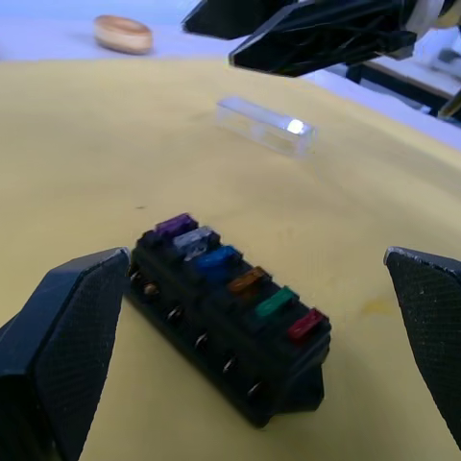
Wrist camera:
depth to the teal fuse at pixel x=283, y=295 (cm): 16.7
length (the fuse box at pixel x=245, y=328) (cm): 11.0
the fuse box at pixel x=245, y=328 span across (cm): 5.2
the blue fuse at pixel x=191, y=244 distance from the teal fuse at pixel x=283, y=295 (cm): 5.2
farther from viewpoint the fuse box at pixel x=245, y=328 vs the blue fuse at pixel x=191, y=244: blue fuse
